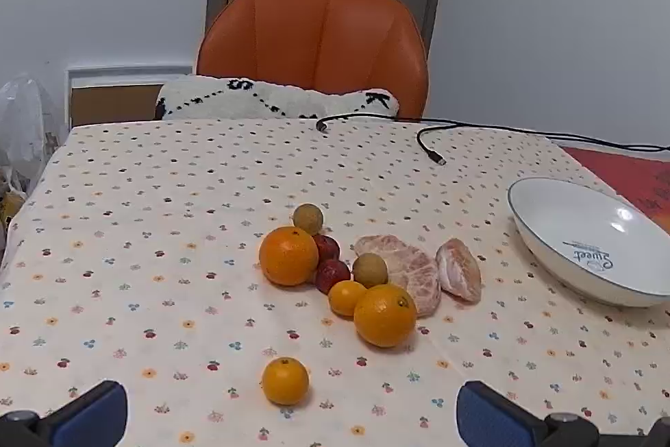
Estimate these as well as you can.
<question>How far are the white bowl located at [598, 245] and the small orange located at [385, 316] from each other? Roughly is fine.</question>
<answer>Around 31 cm, point to point.</answer>
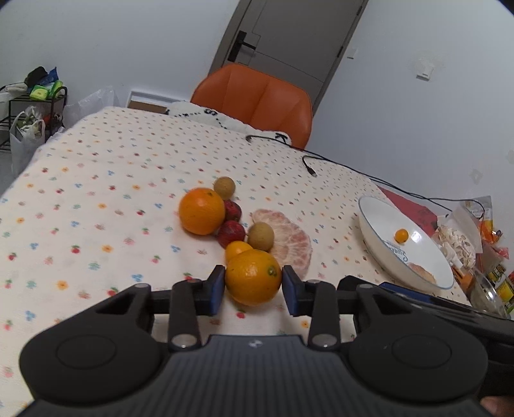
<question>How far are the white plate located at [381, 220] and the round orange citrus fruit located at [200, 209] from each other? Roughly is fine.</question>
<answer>Around 32 cm, point to point.</answer>
